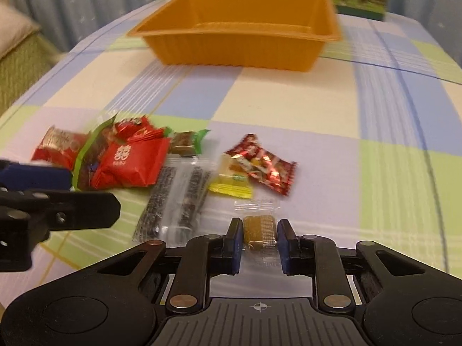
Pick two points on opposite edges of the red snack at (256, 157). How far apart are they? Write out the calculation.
True span ≈ 5.1 cm
Endpoints: (237, 144), (292, 182)
Span in pixels = √((292 - 237)² + (182 - 144)²) = 67 px
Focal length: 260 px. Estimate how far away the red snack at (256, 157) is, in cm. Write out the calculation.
Depth = focal length × true span / span in pixels = 260 × 5.1 / 67 = 19.8 cm
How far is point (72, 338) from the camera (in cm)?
3.5
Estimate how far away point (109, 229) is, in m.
0.173
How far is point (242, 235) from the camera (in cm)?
12.3
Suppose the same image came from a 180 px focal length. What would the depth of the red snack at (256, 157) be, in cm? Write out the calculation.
Depth = focal length × true span / span in pixels = 180 × 5.1 / 67 = 13.7 cm
